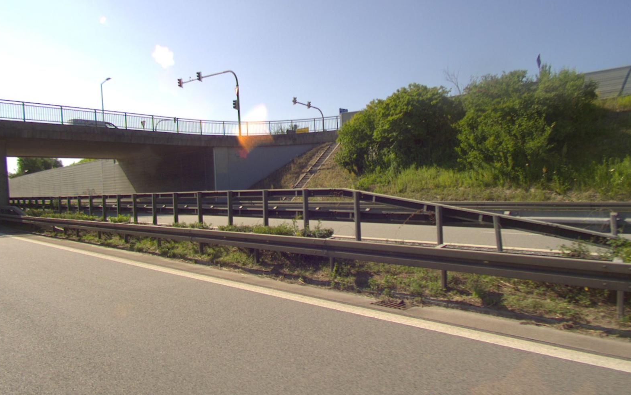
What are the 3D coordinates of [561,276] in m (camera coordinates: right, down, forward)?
(2.81, 0.88, 4.79)

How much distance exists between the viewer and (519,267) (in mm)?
5071

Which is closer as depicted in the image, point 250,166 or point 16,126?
point 16,126

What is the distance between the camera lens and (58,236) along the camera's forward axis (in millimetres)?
15547

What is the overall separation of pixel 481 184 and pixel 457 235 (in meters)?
13.0

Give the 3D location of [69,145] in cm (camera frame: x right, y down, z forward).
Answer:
(-1778, -365, 2775)

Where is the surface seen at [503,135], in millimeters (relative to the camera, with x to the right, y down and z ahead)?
(9696, -3136, 21391)

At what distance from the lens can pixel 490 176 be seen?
21407 mm

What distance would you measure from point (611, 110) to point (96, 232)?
2578 centimetres

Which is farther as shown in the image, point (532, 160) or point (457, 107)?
point (457, 107)

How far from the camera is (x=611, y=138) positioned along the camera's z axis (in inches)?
815

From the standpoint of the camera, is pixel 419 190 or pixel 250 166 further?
pixel 250 166

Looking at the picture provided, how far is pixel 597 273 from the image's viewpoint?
15.1 ft

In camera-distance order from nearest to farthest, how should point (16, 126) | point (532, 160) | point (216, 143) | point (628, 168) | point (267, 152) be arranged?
point (628, 168) → point (532, 160) → point (16, 126) → point (216, 143) → point (267, 152)

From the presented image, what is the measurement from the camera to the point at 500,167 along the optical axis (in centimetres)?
2132

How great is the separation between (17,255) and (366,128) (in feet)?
73.6

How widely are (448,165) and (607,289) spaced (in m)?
19.7

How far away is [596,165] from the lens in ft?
63.6

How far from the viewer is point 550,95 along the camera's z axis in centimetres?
2047

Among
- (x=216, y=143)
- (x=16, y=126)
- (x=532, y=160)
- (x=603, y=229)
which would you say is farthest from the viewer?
(x=216, y=143)

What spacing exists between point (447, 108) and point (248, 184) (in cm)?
1835

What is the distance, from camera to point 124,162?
1816 inches

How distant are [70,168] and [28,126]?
43440mm
